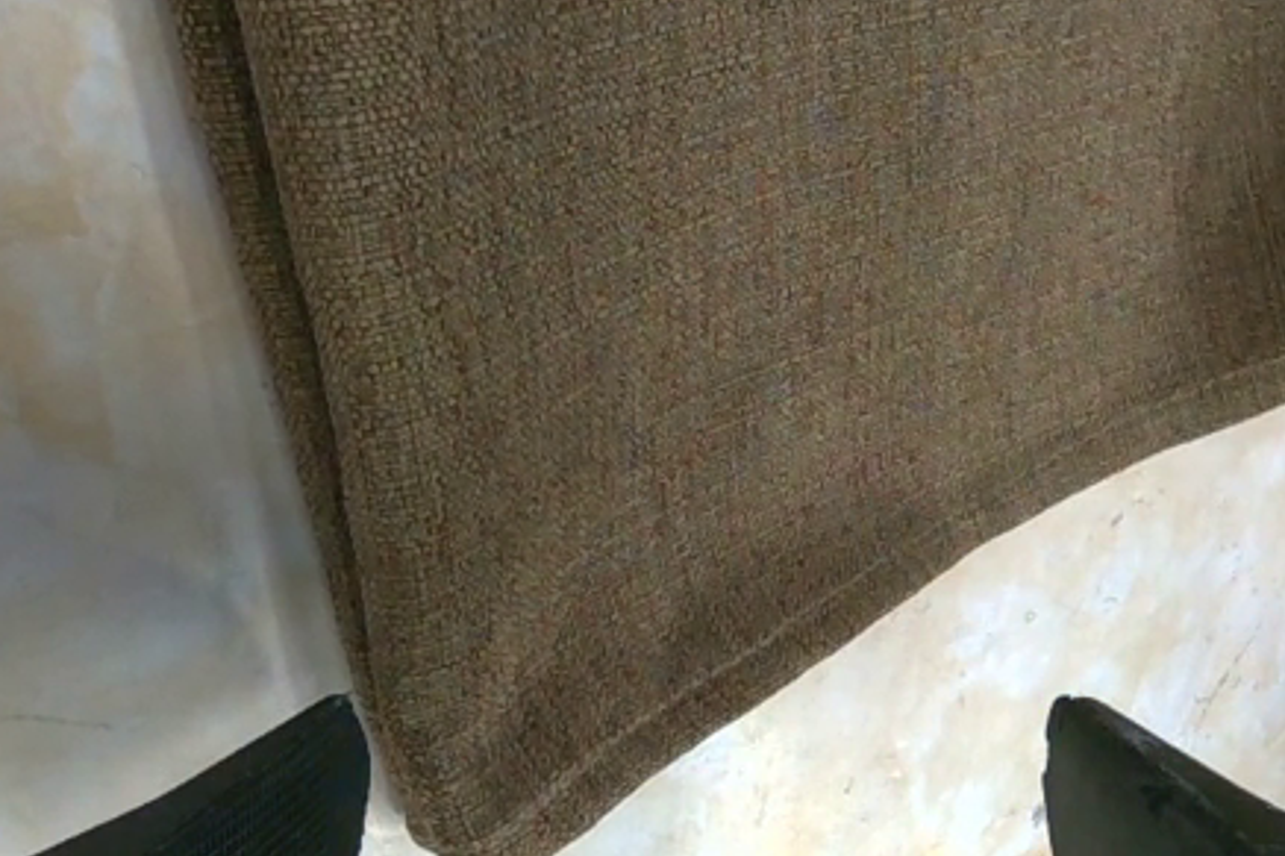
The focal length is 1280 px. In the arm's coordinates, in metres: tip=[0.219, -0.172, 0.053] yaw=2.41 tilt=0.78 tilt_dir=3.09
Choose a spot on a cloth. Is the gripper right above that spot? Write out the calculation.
Cloth: at (810, 198)
Where the gripper would land: (564, 636)
Gap right in the image ≈ 0.045 m
Gap up in the image ≈ 0.054 m
Image right, in the arm's axes = (cos(yaw), sin(yaw)) = (cos(2.41), sin(2.41)) = (-0.744, 0.668)
Image up, in the arm's axes = (-sin(yaw), cos(yaw)) = (-0.668, -0.744)
Move = gap right * image right + gap up * image up = 0.045 * (-0.744, 0.668) + 0.054 * (-0.668, -0.744) = (-0.070, -0.010) m
Target = tip + move = (0.219, -0.172) + (-0.070, -0.010) = (0.149, -0.182) m
Distance to move = sqrt((-0.070)^2 + (-0.010)^2) = 0.071 m
Lined up (within 0.02 m)? 0.071 >= 0.02, so no
